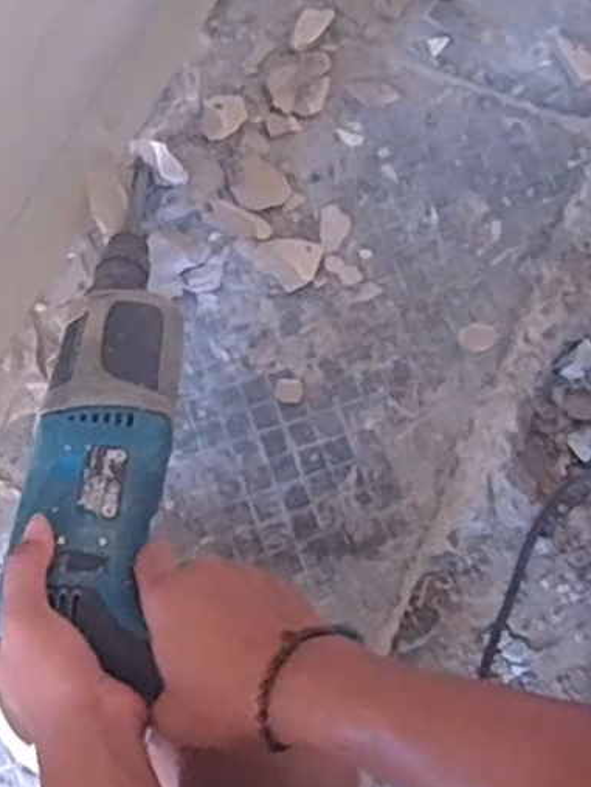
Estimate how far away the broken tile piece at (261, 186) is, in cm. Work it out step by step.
Opposite edges: (237, 166), (289, 200)
Real span ≈ 5.5 cm
Span in pixels = √((289 - 237)² + (200 - 166)²) = 62 px
Focal length ≈ 900 px
Distance = focal length × real span / span in pixels = 900 × 5.5 / 62 = 79.8 cm
